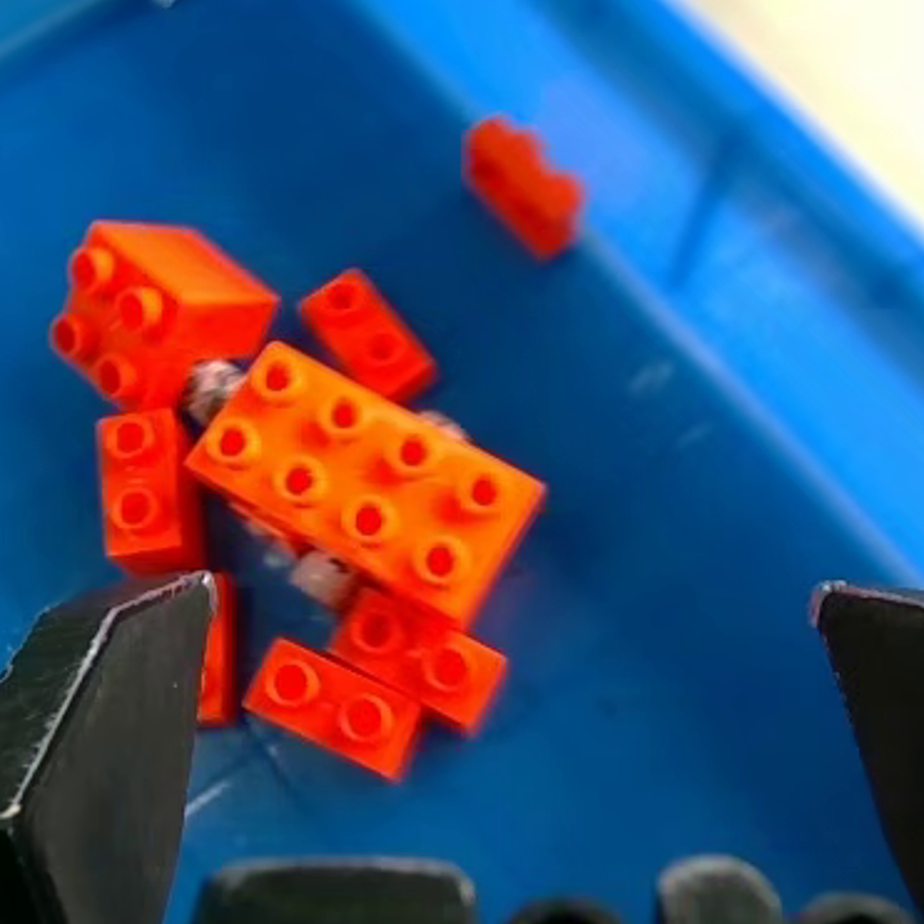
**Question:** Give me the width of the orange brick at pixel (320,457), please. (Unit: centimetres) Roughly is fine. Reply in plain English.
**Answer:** A grasp on the orange brick at pixel (320,457) requires a jaw opening of about 3cm.

